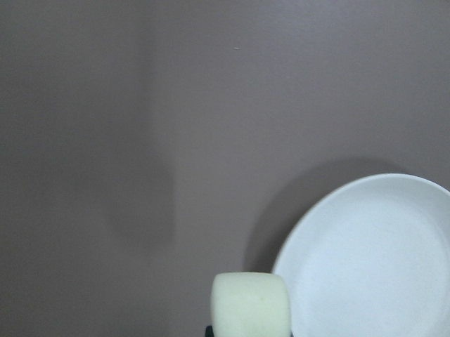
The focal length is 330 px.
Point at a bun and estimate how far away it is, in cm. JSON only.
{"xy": [251, 303], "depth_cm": 13.1}
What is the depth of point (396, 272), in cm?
30.0
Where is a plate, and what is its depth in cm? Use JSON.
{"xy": [372, 259], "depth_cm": 29.5}
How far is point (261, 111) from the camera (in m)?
0.27
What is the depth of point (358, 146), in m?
0.29
